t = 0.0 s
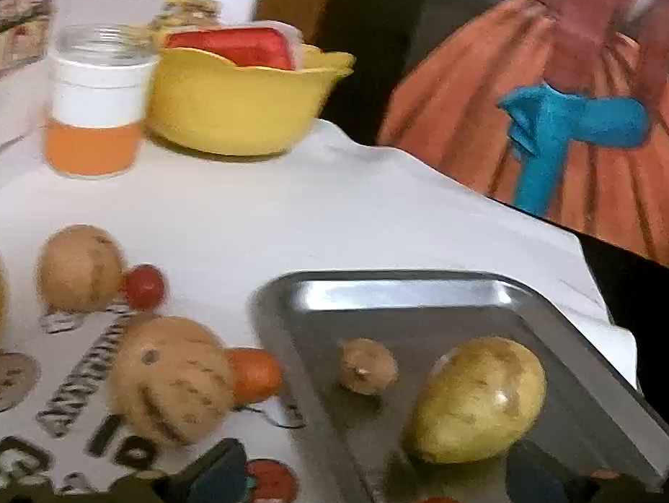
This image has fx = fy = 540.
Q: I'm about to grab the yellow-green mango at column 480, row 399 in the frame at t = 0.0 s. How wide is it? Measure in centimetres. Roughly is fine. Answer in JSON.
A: {"answer_cm": 5}
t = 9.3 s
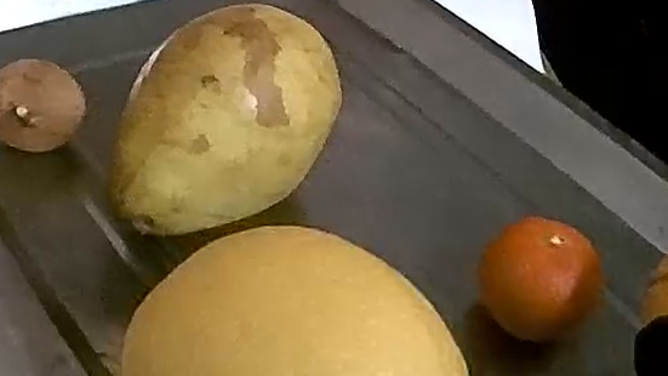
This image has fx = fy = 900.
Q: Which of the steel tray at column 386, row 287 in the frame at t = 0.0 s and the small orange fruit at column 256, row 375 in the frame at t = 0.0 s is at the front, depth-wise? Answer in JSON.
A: {"answer": "small orange fruit"}
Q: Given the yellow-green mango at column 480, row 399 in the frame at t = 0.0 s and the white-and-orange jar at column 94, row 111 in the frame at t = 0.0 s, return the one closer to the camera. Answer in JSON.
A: {"answer": "yellow-green mango"}
